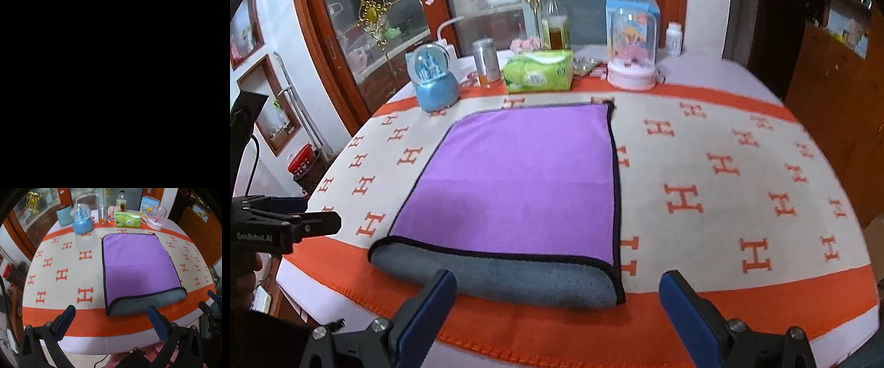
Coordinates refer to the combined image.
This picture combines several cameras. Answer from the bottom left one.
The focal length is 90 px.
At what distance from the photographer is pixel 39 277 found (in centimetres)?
25.4

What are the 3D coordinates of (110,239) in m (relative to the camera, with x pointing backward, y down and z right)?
(-0.321, -0.173, 0.000)

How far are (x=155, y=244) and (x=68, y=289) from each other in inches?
15.59

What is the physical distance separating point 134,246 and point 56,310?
0.359 m

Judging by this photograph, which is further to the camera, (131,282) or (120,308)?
(131,282)

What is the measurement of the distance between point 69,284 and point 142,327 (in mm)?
250

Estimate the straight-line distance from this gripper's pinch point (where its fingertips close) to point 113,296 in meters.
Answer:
0.099

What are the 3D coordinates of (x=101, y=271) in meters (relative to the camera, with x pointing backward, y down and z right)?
(-0.266, -0.033, -0.028)

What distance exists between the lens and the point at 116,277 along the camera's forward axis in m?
0.253

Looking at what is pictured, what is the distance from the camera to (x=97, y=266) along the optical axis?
0.898ft

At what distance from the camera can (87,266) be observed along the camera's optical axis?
10.72 inches

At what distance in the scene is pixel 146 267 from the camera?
10.67 inches

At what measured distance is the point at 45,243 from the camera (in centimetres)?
34.0

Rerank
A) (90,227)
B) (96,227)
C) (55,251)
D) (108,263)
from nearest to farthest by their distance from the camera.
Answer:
1. (108,263)
2. (55,251)
3. (90,227)
4. (96,227)

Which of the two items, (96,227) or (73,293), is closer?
(73,293)

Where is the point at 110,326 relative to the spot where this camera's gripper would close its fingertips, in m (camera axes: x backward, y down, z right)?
(-0.070, 0.081, 0.001)

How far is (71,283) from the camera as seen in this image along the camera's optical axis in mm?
248

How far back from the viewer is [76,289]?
0.785 feet

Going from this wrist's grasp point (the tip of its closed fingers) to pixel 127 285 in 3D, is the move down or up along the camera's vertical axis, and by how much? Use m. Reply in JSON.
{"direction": "up", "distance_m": 0.024}

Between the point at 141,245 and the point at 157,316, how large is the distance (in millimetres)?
310

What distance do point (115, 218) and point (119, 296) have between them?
377 mm

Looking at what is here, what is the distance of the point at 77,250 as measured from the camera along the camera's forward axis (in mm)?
304

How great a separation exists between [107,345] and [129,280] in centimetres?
19.4

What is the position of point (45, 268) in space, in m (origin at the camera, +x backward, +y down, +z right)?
(-0.271, -0.057, -0.264)

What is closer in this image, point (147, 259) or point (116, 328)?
point (116, 328)

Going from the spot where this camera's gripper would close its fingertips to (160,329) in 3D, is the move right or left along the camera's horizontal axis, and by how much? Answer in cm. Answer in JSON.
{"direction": "right", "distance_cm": 5.5}

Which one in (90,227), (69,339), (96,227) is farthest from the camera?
(96,227)
